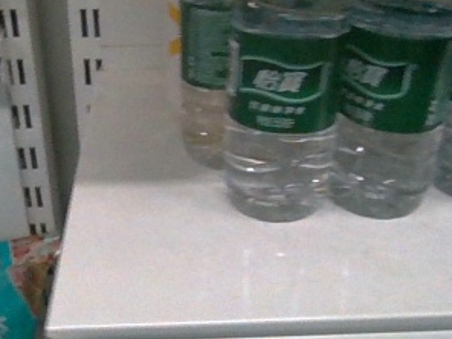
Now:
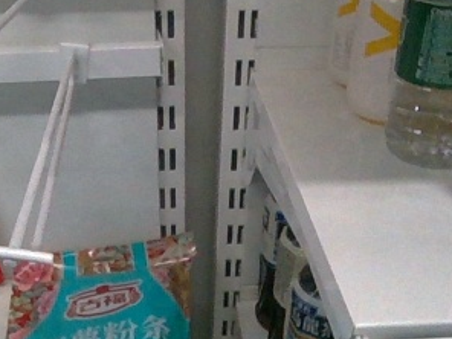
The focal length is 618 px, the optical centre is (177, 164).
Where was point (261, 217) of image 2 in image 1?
hidden
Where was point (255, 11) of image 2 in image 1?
[96, 10]
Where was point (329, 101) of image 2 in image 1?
[159, 101]
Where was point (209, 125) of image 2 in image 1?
[73, 124]
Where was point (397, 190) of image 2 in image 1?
[174, 190]
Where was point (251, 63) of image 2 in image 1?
[98, 62]
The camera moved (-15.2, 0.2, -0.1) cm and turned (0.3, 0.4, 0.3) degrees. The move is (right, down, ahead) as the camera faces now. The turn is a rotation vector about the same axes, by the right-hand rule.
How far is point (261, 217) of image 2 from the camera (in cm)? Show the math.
Same point in image 1: hidden, so can't triangulate
Estimated depth ≈ 69.1 cm
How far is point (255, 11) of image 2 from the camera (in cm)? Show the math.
Same point in image 1: (96, 10)
Lens distortion: small
Without the rotation = (96, 10) rotated by (-0.3, -0.4, -0.3) degrees = (91, 14)
Parallax in x = 91 - 255 = -164 px
Pixels from centre = 91 - 177 = -86 px
Depth = (focal length · move right - pixels from centre · move ahead) / parallax = (618 · (-15.2) - (-86) · (-0.1)) / (-164) = (-9393.6 - 8.6) / (-164) = -9402.2 / (-164) = 57.3 cm
